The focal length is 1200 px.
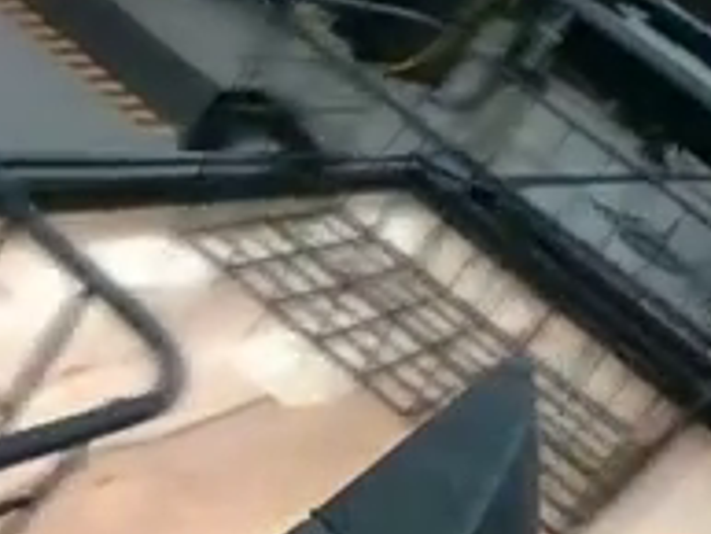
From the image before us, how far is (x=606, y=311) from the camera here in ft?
2.58

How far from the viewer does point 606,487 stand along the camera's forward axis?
0.59m

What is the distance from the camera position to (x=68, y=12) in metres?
3.46

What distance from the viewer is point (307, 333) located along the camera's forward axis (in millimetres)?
572

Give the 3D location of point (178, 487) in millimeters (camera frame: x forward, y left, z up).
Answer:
(429, 58, -75)

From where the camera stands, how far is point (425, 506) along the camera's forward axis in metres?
0.08

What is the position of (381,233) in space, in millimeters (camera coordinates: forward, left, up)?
(729, -18, 20)

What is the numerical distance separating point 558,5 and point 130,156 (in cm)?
65.9

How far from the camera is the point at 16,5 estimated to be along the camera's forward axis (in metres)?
3.33

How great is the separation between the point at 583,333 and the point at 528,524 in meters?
0.69

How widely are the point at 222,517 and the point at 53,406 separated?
0.225 ft

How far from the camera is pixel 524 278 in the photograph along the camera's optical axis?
795mm

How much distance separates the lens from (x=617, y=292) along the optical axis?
81.8cm

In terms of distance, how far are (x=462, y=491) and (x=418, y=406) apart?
48.9 centimetres

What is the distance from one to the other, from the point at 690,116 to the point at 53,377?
794 mm

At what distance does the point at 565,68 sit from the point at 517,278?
44.8cm

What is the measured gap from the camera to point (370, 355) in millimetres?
587

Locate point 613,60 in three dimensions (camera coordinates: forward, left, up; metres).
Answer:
(1.131, -0.252, 0.201)
